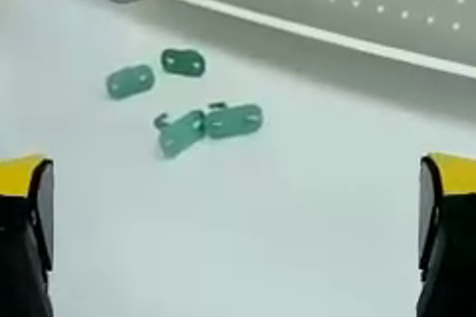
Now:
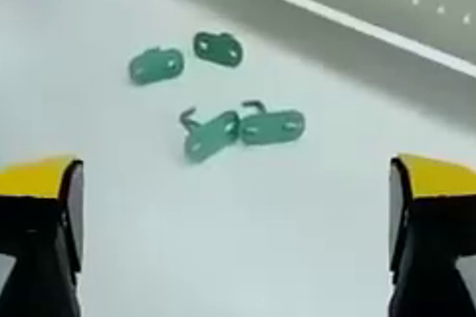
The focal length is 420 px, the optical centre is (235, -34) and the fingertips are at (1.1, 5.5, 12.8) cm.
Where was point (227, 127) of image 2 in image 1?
[195, 124]
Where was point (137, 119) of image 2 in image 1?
[114, 128]
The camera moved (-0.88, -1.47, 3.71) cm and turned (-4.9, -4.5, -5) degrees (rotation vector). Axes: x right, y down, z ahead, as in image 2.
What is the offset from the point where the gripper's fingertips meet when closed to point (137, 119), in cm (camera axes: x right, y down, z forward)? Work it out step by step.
Same point in image 1: (114, 128)
Lens distortion: too large to triangulate
Depth ≈ 27.8 cm
Right of the camera ≈ -6.9 cm
Down from the camera ≈ 10.9 cm
From the fingertips = (right, down, depth) - fingertips = (-6.9, 10.9, 27.8) - (1.1, 5.5, 12.8) = (-8.0, 5.4, 15.0) cm
Would the fingertips close on that exact spot? no
